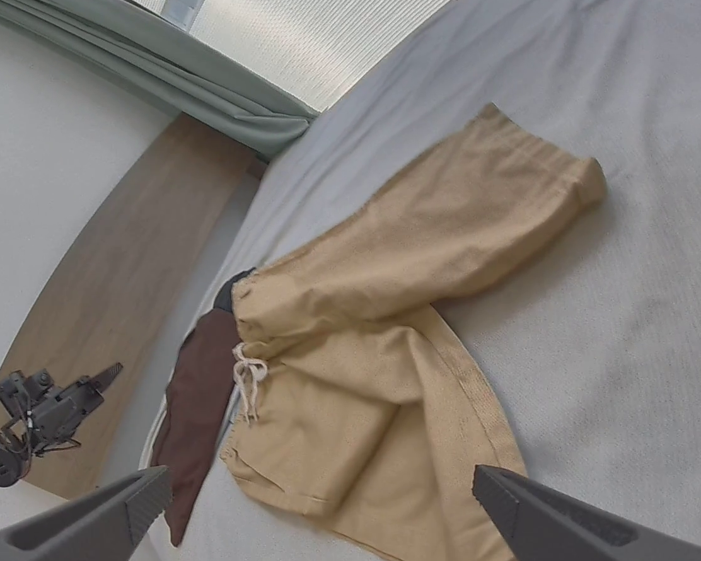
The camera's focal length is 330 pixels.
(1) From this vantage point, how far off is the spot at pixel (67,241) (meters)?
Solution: Along the camera's viewing axis, the spot at pixel (67,241) is 0.842 meters out.
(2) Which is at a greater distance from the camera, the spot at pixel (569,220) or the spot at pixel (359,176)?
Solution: Between the spot at pixel (569,220) and the spot at pixel (359,176), the greater distance from the camera belongs to the spot at pixel (359,176).
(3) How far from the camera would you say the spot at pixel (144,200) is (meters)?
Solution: Measured from the camera, the spot at pixel (144,200) is 1.043 meters away.
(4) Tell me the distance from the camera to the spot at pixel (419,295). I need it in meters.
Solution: Judging by eye, the spot at pixel (419,295) is 0.245 meters from the camera.
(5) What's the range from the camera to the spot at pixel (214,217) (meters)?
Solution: The estimated depth of the spot at pixel (214,217) from the camera is 1.201 meters.
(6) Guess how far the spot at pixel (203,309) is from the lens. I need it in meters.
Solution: The spot at pixel (203,309) sits 0.914 meters from the camera.
